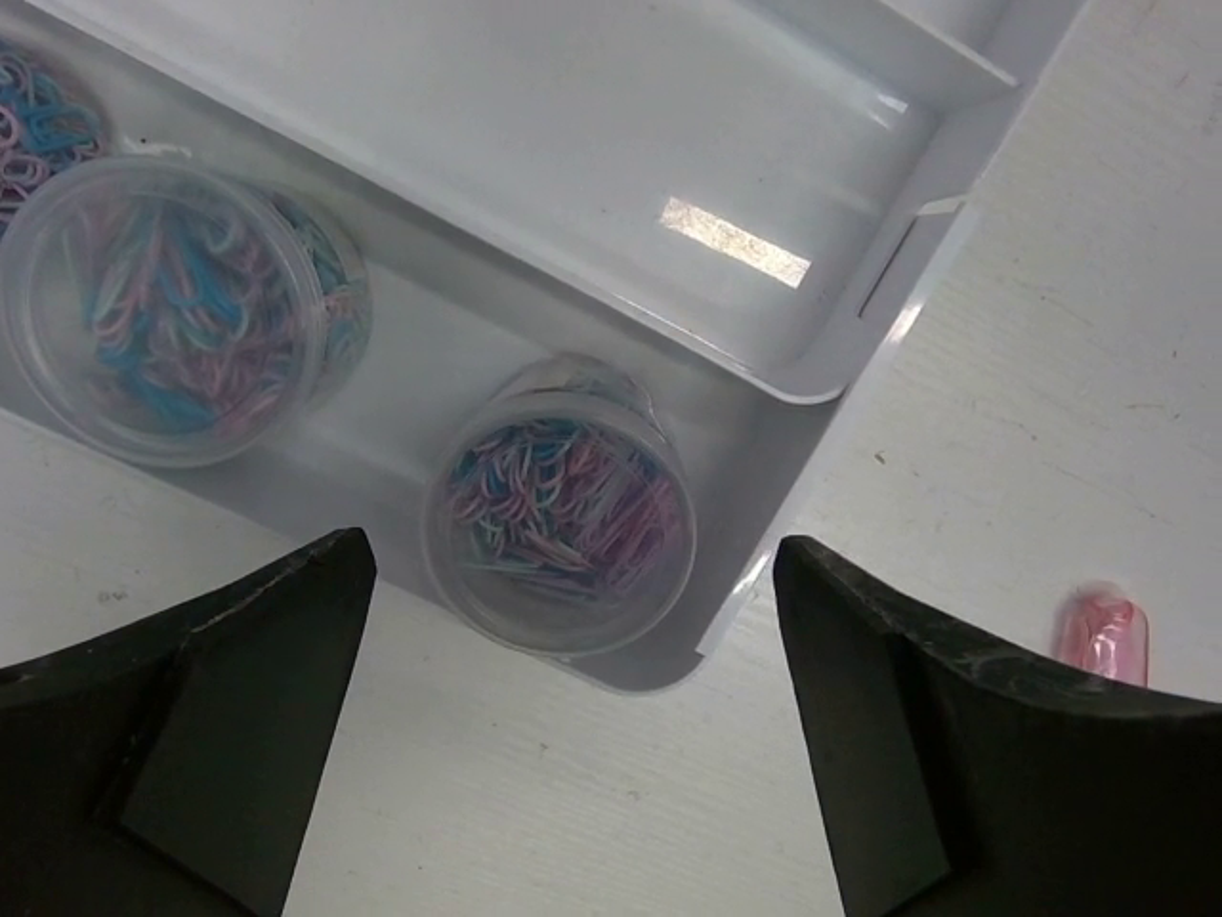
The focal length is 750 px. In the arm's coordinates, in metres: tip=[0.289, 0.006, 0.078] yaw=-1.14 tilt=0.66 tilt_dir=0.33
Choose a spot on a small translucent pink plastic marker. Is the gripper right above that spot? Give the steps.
Small translucent pink plastic marker: at (1104, 631)
Where the gripper would land: (566, 518)
Error right in the picture ≈ 0.162 m
Error up in the picture ≈ -0.049 m
Picture right, in the arm's axes = (cos(yaw), sin(yaw)) = (cos(-1.14), sin(-1.14)) = (0.418, -0.909)
Picture up, in the arm's axes = (-sin(yaw), cos(yaw)) = (0.909, 0.418)
Move = error right · picture right + error up · picture up = 0.162 · (0.418, -0.909) + (-0.049) · (0.909, 0.418) = (0.023, -0.168) m
New position = tip + move = (0.289, 0.006) + (0.023, -0.168) = (0.312, -0.162) m
Distance to move = √(0.023² + (-0.168)²) = 0.170 m
Lined up (within 0.02 m)? 0.170 ≥ 0.02, so no
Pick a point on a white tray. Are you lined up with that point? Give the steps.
White tray: at (592, 153)
Where the gripper would land: (566, 518)
Error right in the picture ≈ 0.008 m
Error up in the picture ≈ 0.083 m
Picture right, in the arm's axes = (cos(yaw), sin(yaw)) = (cos(-1.14), sin(-1.14)) = (0.418, -0.909)
Picture up, in the arm's axes = (-sin(yaw), cos(yaw)) = (0.909, 0.418)
Move = error right · picture right + error up · picture up = 0.008 · (0.418, -0.909) + 0.083 · (0.909, 0.418) = (0.079, 0.027) m
New position = tip + move = (0.289, 0.006) + (0.079, 0.027) = (0.368, 0.033) m
Distance to move = √(0.079² + 0.027²) = 0.083 m
Lined up (within 0.02 m)? 0.083 ≥ 0.02, so no
